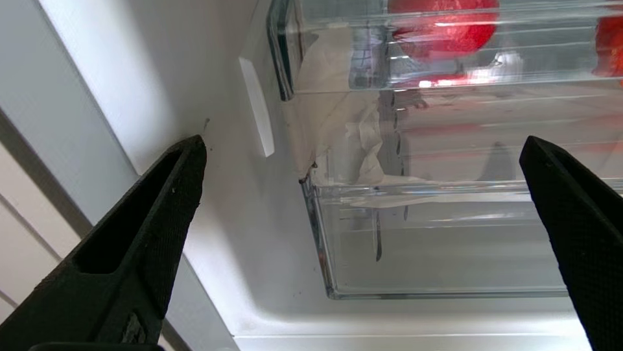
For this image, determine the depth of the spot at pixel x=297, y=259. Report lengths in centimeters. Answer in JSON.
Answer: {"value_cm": 21.3}
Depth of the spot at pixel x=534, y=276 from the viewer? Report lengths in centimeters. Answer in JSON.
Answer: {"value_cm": 20.7}
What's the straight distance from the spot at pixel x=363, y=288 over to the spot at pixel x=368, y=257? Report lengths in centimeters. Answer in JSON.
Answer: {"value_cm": 1.6}
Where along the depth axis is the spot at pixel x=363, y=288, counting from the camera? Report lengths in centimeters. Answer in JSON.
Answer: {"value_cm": 21.4}
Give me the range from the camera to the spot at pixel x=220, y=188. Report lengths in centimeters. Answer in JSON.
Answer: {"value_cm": 16.2}
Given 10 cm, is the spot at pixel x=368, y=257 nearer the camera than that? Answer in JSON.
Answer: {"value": false}
